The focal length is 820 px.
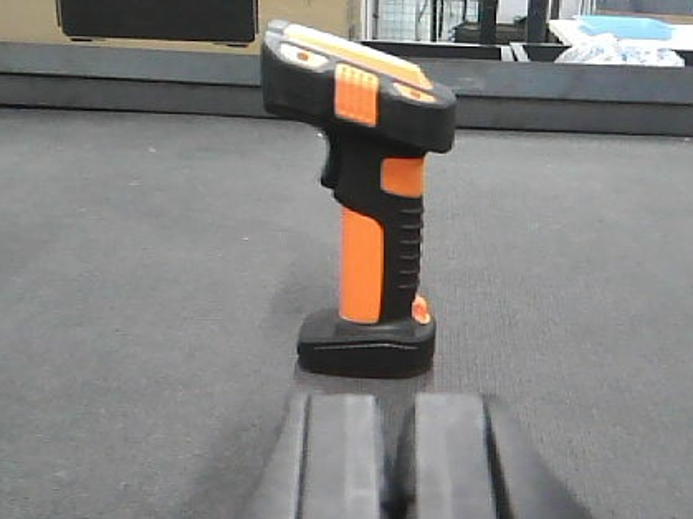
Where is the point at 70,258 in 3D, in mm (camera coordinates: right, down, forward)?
(-199, -1, 603)

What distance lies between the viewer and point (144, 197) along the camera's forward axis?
2.409 ft

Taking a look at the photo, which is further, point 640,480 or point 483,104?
point 483,104

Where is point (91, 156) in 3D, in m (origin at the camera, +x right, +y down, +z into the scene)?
(-0.262, -0.107, 0.858)

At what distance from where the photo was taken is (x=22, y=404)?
424 mm

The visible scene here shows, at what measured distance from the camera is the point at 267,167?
2.702 ft

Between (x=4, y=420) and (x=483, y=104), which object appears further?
(x=483, y=104)

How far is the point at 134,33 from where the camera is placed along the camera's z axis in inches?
41.66

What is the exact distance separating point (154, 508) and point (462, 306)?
25.0 cm

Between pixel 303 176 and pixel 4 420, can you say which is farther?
pixel 303 176

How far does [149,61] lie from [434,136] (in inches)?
28.68

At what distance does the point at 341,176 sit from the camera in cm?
41.0

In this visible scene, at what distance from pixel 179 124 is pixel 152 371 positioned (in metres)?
0.591

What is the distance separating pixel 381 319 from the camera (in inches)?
17.32

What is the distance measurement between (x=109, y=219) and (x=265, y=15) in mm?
459

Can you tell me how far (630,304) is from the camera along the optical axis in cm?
53.2

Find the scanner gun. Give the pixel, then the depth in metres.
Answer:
(369,209), 0.415 metres

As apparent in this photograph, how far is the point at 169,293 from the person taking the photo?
0.546 meters
